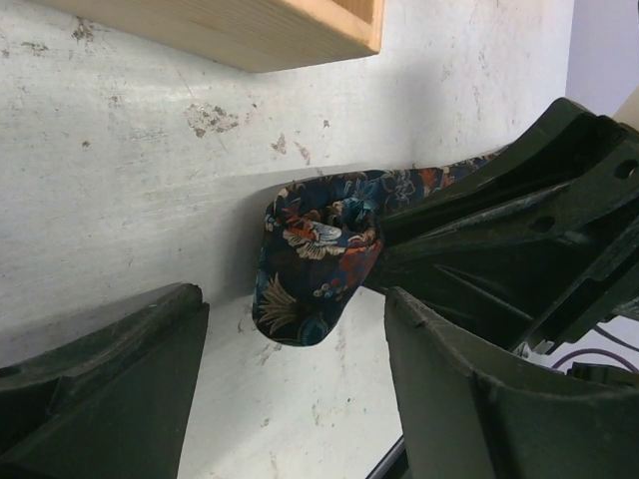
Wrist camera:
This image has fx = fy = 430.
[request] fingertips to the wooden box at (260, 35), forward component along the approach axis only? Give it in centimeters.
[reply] 3.9
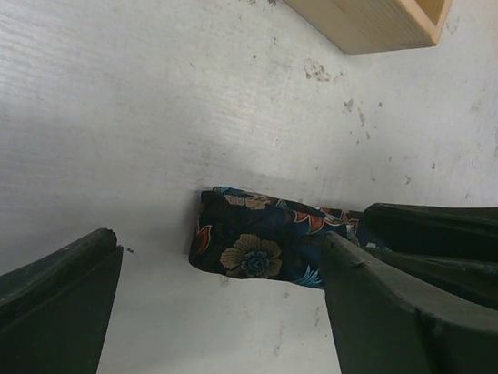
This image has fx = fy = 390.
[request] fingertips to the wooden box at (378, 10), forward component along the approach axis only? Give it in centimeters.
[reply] 9.6
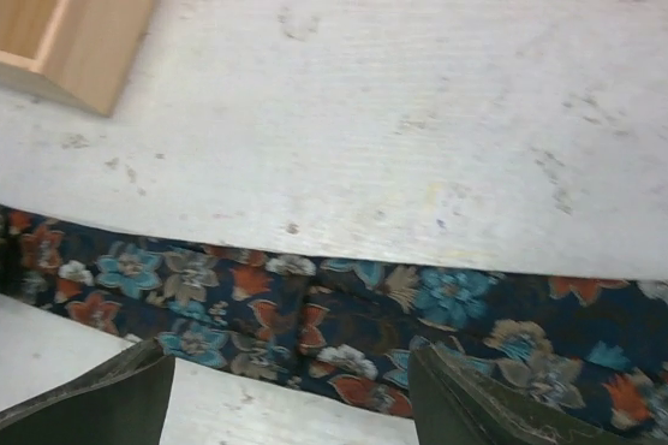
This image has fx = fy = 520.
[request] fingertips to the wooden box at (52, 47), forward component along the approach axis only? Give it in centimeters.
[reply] 18.1
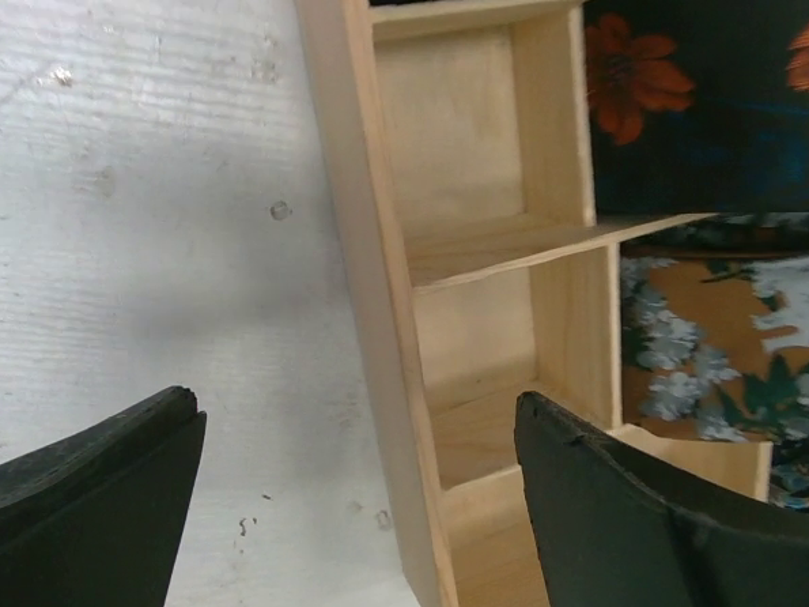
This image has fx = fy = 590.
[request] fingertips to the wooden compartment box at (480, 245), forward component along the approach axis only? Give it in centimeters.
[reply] 7.8
